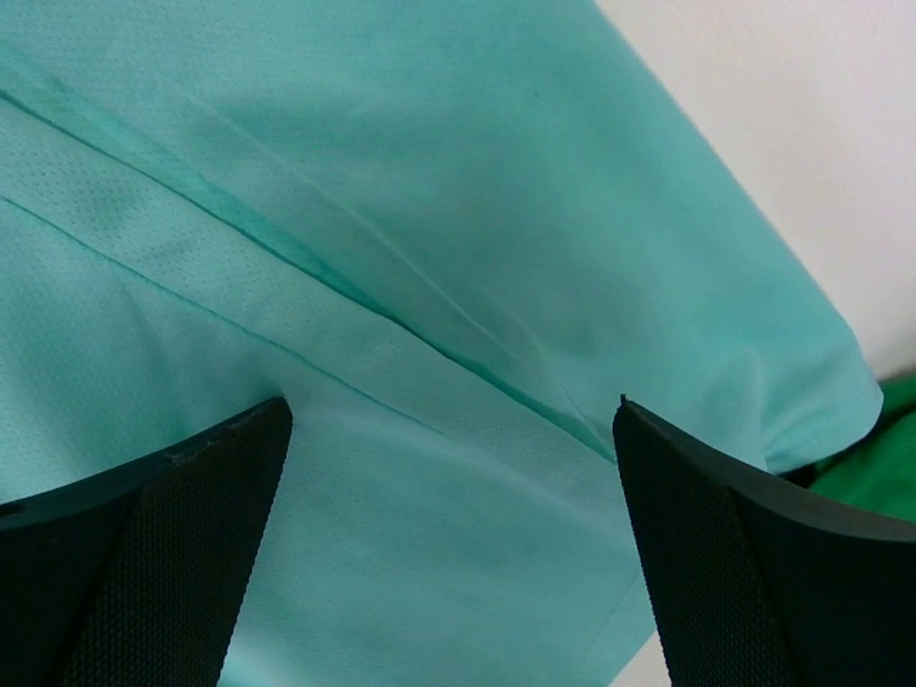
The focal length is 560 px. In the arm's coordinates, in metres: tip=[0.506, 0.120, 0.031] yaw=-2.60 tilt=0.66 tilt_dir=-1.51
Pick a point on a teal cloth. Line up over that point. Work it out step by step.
Teal cloth: at (437, 222)
Spot straight below the gripper: (432, 390)
Gap right in the image: about 0.002 m
Gap up in the image: about 0.048 m
Image right, in the arm's axes = (cos(yaw), sin(yaw)) = (cos(-2.60), sin(-2.60)) = (-0.857, -0.516)
Image up, in the arm's axes = (-sin(yaw), cos(yaw)) = (0.516, -0.857)
Move = gap right * image right + gap up * image up = 0.002 * (-0.857, -0.516) + 0.048 * (0.516, -0.857) = (0.023, -0.042) m
New position = tip + move = (0.506, 0.120) + (0.023, -0.042) = (0.529, 0.078) m
Distance to move = sqrt(0.023^2 + (-0.042)^2) = 0.048 m
Lined up before moving (within 0.02 m)? 0.048 >= 0.02, so no
